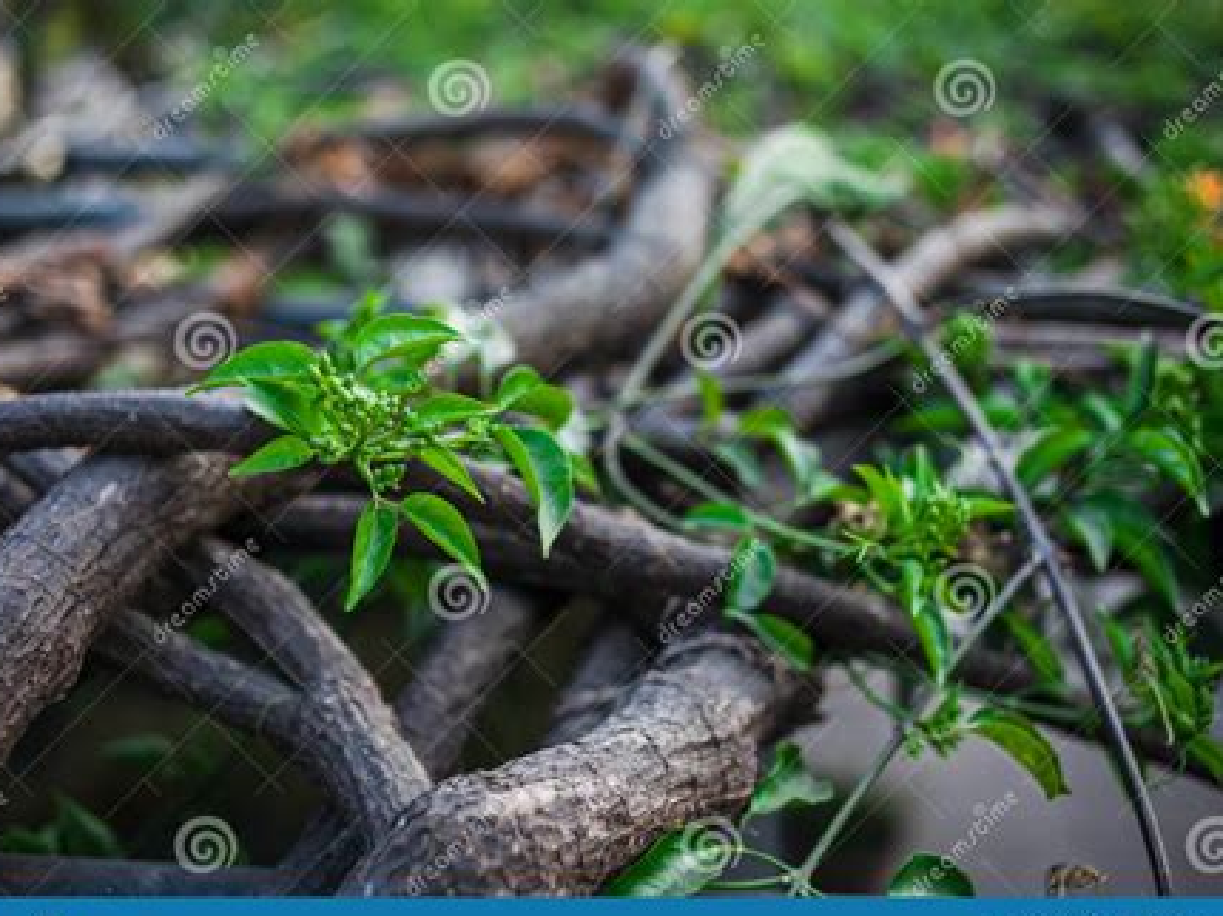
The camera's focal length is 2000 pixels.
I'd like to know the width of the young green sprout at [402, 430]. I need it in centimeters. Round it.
15 cm.

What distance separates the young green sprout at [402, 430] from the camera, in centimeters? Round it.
83 cm.

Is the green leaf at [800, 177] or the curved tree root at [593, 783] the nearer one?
The curved tree root.

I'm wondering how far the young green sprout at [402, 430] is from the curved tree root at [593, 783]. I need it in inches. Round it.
6 in.

